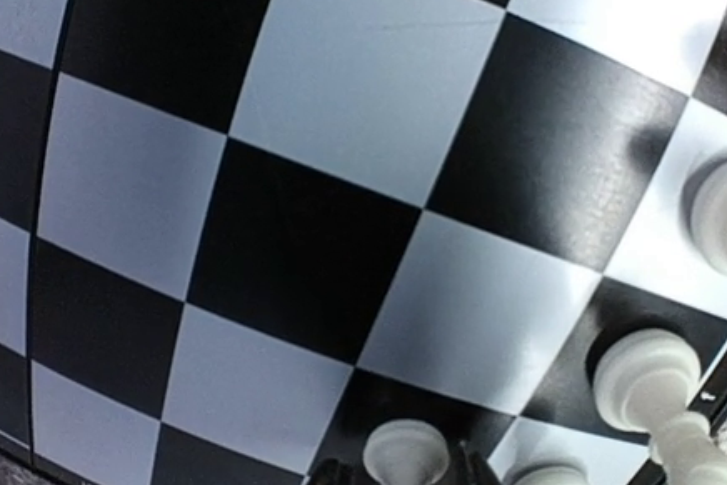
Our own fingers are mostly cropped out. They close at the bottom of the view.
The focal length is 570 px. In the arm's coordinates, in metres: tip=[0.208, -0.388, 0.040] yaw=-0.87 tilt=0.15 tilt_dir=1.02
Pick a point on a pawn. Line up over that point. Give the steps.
Pawn: pixel (407, 470)
Spot straight below the gripper: (402, 480)
Gap right in the picture ≈ 0.001 m
Gap up in the picture ≈ 0.002 m
Picture right, in the arm's axes = (cos(yaw), sin(yaw)) = (cos(-0.87), sin(-0.87)) = (0.645, -0.764)
Picture up, in the arm's axes = (-sin(yaw), cos(yaw)) = (0.764, 0.645)
Move = gap right · picture right + gap up · picture up = 0.001 · (0.645, -0.764) + 0.002 · (0.764, 0.645) = (0.002, 0.001) m
Target = tip + move = (0.208, -0.388) + (0.002, 0.001) = (0.210, -0.387) m
Distance to move = √(0.002² + 0.001²) = 0.002 m
Already lined up (within 0.02 m)? 0.002 < 0.02, so yes
